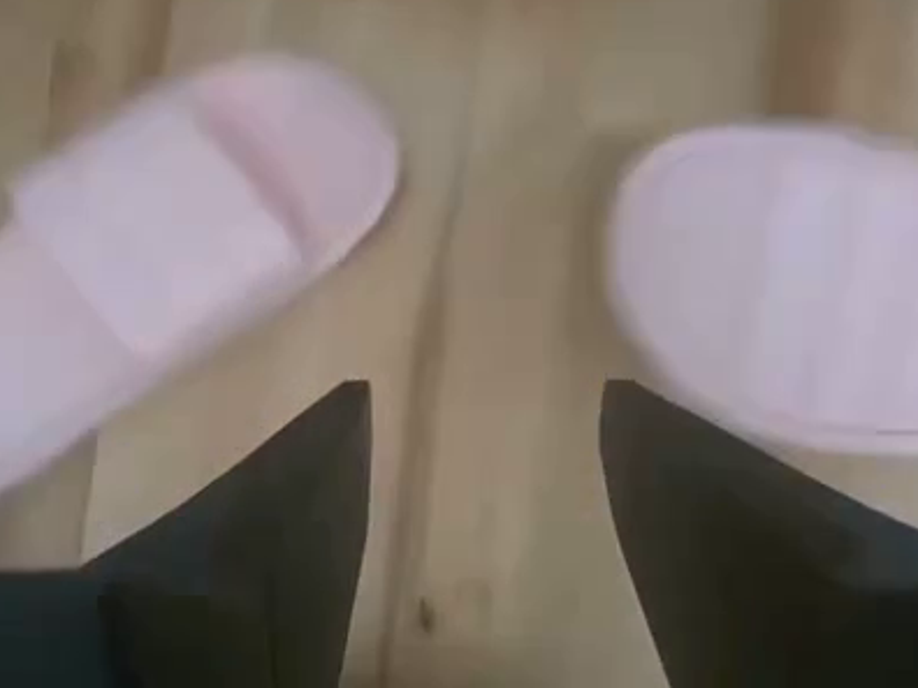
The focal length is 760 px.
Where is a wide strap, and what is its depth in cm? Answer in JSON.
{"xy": [144, 211], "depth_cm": 27.1}
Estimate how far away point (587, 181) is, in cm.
30.9
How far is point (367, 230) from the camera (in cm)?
30.1
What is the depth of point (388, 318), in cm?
31.8
